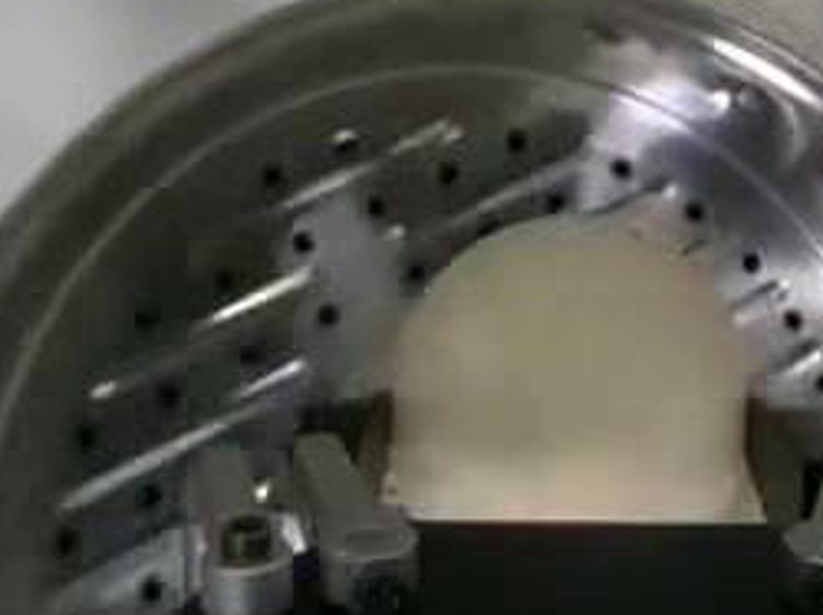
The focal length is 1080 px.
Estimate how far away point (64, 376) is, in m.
0.297
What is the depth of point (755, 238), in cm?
34.1
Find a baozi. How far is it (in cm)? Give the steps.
Position in the image: (571, 363)
Edges: (390, 368), (752, 368)
Apparent size = 752 - 390 = 362 px
Real size ~ 7.6 cm
Distance = focal length * real size / apparent size = 1080 * 7.6 / 362 = 22.7 cm
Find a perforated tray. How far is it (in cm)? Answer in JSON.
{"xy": [182, 399], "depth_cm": 30.9}
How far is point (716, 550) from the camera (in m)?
0.158
